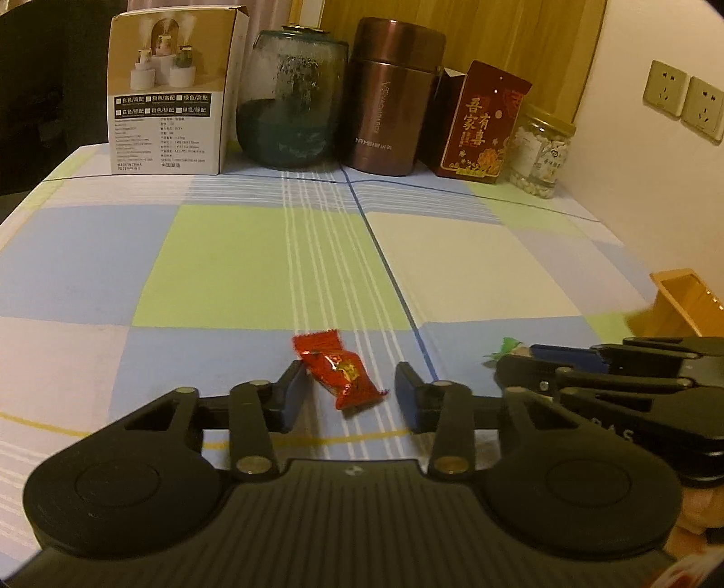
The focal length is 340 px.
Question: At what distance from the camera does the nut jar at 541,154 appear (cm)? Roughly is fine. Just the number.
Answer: 44

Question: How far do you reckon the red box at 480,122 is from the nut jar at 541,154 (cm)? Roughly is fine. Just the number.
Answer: 13

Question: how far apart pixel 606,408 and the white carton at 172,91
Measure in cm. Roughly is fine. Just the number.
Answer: 40

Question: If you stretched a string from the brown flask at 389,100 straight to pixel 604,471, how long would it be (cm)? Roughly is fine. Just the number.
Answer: 39

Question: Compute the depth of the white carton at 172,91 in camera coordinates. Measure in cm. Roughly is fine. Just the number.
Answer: 26

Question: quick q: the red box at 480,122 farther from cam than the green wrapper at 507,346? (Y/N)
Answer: Y

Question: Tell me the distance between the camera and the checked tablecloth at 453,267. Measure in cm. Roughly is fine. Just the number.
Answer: 28

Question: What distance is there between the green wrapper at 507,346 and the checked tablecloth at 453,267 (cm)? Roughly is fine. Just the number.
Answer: 10

